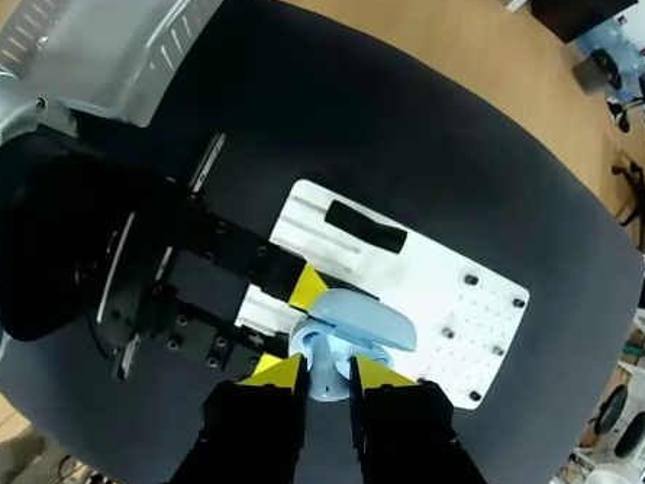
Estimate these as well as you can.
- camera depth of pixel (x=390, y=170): 29 centimetres.
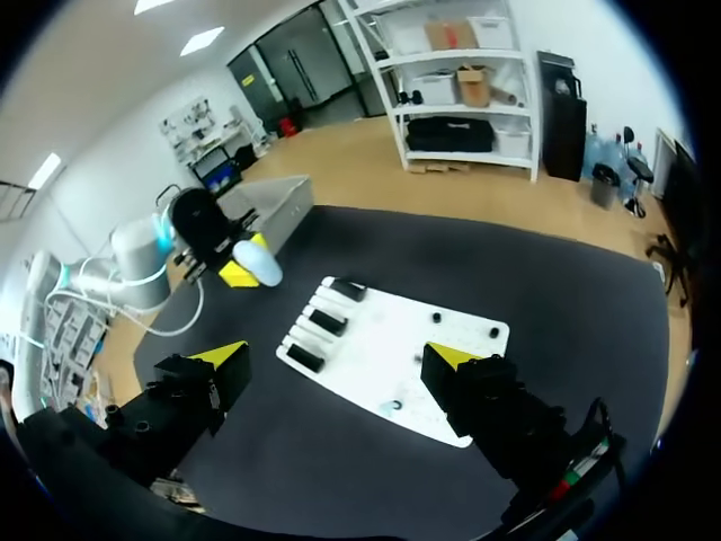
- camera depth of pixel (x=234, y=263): 24 centimetres.
